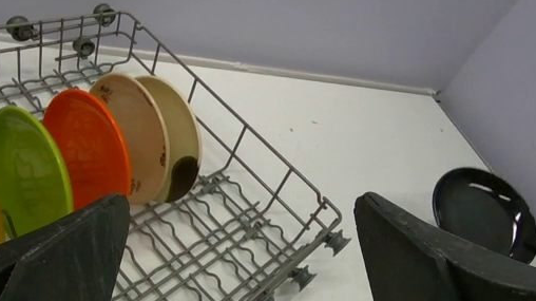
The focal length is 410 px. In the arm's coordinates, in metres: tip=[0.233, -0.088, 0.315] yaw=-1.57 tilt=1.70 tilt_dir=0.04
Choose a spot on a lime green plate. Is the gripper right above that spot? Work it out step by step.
Lime green plate: at (26, 170)
Going straight down, the gripper lands: below the image
Offset right in the image ≈ -0.148 m
Offset up in the image ≈ 0.178 m
Image right, in the arm's axes = (cos(yaw), sin(yaw)) = (cos(-1.57), sin(-1.57)) = (0.001, -1.000)
Image up, in the arm's axes = (-sin(yaw), cos(yaw)) = (1.000, 0.001)
Move = offset right × image right + offset up × image up = -0.148 × (0.001, -1.000) + 0.178 × (1.000, 0.001) = (0.178, 0.148) m
Goal = tip + move = (0.233, -0.088) + (0.178, 0.148) = (0.411, 0.060) m
Distance to move = √(0.178² + 0.148²) = 0.231 m
Lined up (within 0.02 m)? 0.231 ≥ 0.02, so no
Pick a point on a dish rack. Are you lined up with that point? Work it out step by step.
Dish rack: at (209, 257)
Going straight down, the gripper lands: below the image
Offset right in the image ≈ 0.053 m
Offset up in the image ≈ 0.173 m
Image right, in the arm's axes = (cos(yaw), sin(yaw)) = (cos(-1.57), sin(-1.57)) = (0.001, -1.000)
Image up, in the arm's axes = (-sin(yaw), cos(yaw)) = (1.000, 0.001)
Move = offset right × image right + offset up × image up = 0.053 × (0.001, -1.000) + 0.173 × (1.000, 0.001) = (0.173, -0.053) m
Goal = tip + move = (0.233, -0.088) + (0.173, -0.053) = (0.406, -0.141) m
Distance to move = √(0.173² + (-0.053)²) = 0.181 m
Lined up (within 0.02 m)? 0.181 ≥ 0.02, so no
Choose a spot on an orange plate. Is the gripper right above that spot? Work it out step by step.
Orange plate: at (84, 132)
Going straight down, the gripper lands: below the image
Offset right in the image ≈ -0.109 m
Offset up in the image ≈ 0.224 m
Image right, in the arm's axes = (cos(yaw), sin(yaw)) = (cos(-1.57), sin(-1.57)) = (0.001, -1.000)
Image up, in the arm's axes = (-sin(yaw), cos(yaw)) = (1.000, 0.001)
Move = offset right × image right + offset up × image up = -0.109 × (0.001, -1.000) + 0.224 × (1.000, 0.001) = (0.224, 0.109) m
Goal = tip + move = (0.233, -0.088) + (0.224, 0.109) = (0.457, 0.021) m
Distance to move = √(0.224² + 0.109²) = 0.249 m
Lined up (within 0.02 m)? 0.249 ≥ 0.02, so no
